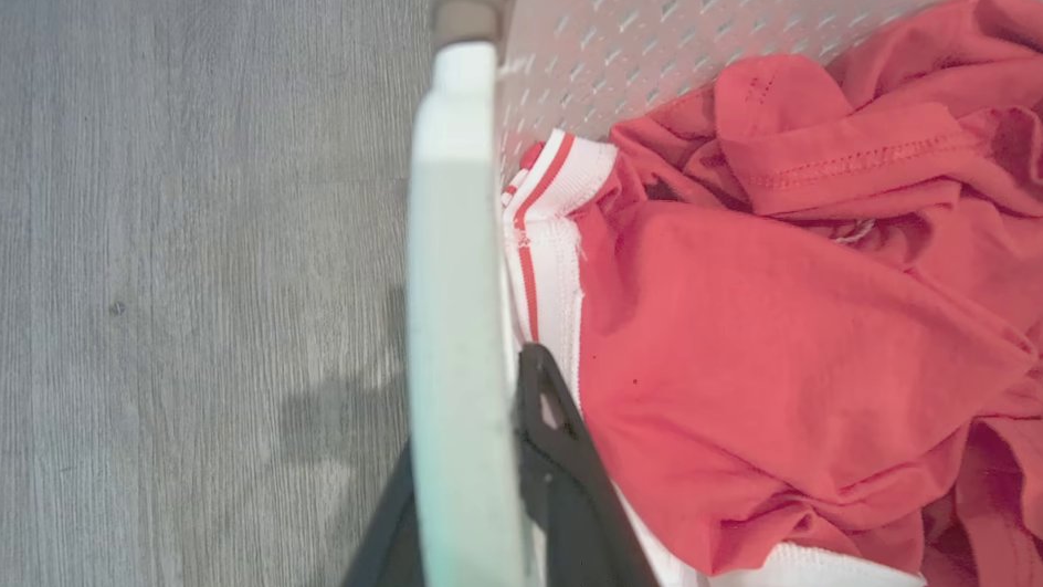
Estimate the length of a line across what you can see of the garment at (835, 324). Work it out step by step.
Actual size ≈ 18.0 cm
Endpoints: (791, 581), (887, 28)
Apparent size = √((887 − 791)² + (581 − 28)²) = 561 px
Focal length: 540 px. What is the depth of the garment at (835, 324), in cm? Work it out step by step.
Depth = focal length × actual size / apparent size = 540 × 18.0 / 561 = 17.3 cm
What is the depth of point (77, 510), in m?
0.348
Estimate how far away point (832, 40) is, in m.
0.174
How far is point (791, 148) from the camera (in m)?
0.163
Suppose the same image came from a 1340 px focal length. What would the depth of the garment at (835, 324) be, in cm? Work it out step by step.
Depth = focal length × actual size / apparent size = 1340 × 18.0 / 561 = 43.0 cm
